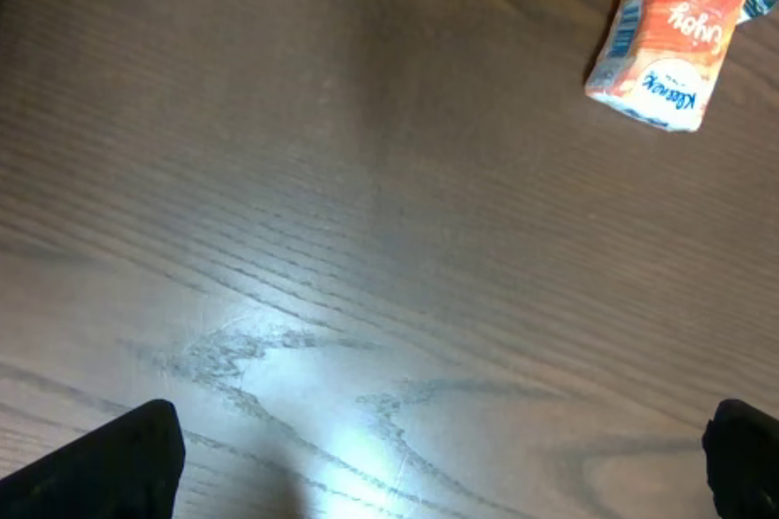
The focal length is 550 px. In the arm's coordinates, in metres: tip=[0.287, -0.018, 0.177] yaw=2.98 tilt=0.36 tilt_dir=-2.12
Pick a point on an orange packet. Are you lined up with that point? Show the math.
Orange packet: at (655, 76)
Going straight down, the gripper lands at: (383, 261)
Gap right in the picture ≈ 0.123 m
Gap up in the picture ≈ 0.091 m
Picture right, in the arm's axes = (cos(yaw), sin(yaw)) = (cos(2.98), sin(2.98)) = (-0.987, 0.161)
Picture up, in the arm's axes = (-sin(yaw), cos(yaw)) = (-0.161, -0.987)
Move = gap right · picture right + gap up · picture up = 0.123 · (-0.987, 0.161) + 0.091 · (-0.161, -0.987) = (-0.136, -0.070) m
Target = tip + move = (0.287, -0.018) + (-0.136, -0.070) = (0.151, -0.088) m
Length of the move = √((-0.136)² + (-0.070)²) = 0.153 m
Lined up (within 0.02 m)? 0.153 ≥ 0.02, so no
